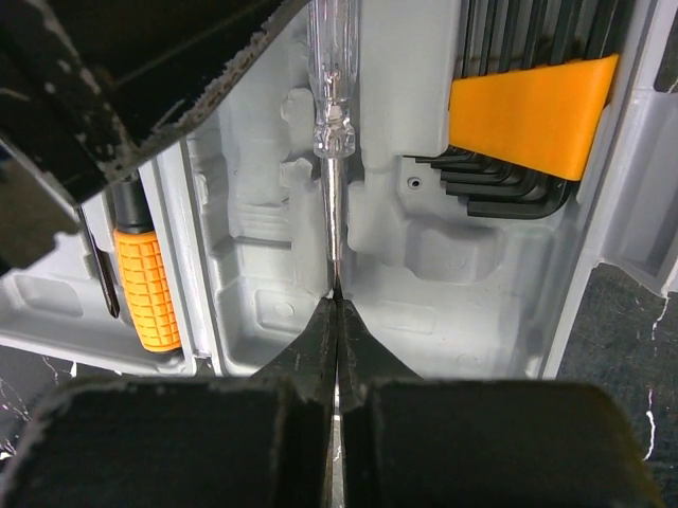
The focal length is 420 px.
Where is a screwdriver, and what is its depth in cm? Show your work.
Position in the image: (138, 248)
Opposite edges: (119, 269), (161, 259)
Apparent size = sqrt((161 - 119)^2 + (269 - 259)^2) = 43 px
True size: about 1.6 cm
Distance = focal length * true size / apparent size = 420 * 1.6 / 43 = 15.6 cm
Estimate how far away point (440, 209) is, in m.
0.122
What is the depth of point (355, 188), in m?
0.123
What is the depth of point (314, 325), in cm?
11.6
